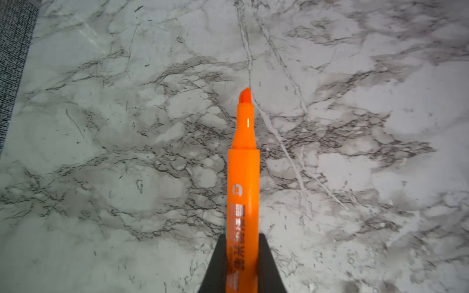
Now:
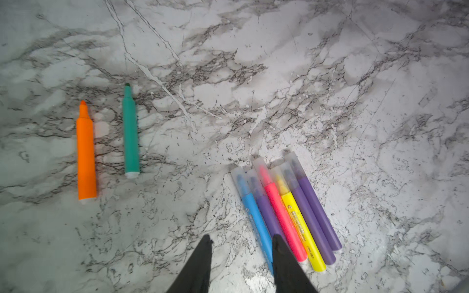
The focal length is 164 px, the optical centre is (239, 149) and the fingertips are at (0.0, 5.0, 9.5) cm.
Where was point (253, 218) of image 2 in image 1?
out of view
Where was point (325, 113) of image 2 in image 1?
out of view
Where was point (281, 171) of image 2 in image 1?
out of view
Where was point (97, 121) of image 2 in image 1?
[206, 168]
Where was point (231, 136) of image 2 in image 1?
[357, 241]
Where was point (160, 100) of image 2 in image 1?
[276, 161]
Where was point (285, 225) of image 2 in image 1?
out of view
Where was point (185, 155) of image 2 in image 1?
[291, 244]
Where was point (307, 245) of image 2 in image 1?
out of view
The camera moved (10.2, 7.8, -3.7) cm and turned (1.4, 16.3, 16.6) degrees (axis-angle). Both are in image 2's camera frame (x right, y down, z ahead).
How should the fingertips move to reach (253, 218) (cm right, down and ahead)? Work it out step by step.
Same point in image 1: out of view, so can't triangulate
Estimated depth ≈ 20.2 cm
Right of the camera ≈ 1.7 cm
Down from the camera ≈ 8.0 cm
Offset = (right, down, depth) − fingertips = (1.7, 8.0, 20.2) − (0.0, 5.0, 9.5) = (1.7, 3.0, 10.7) cm
If I closed now, would that point be between the fingertips? no
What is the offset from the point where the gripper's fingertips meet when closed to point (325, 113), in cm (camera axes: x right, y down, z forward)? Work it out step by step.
Same point in image 1: out of view, so can't triangulate
Estimated depth ≈ 26.2 cm
Right of the camera ≈ 13.6 cm
Down from the camera ≈ -5.4 cm
Offset = (right, down, depth) − fingertips = (13.6, -5.4, 26.2) − (0.0, 5.0, 9.5) = (13.6, -10.4, 16.7) cm
If I closed now, would that point be between the fingertips? no
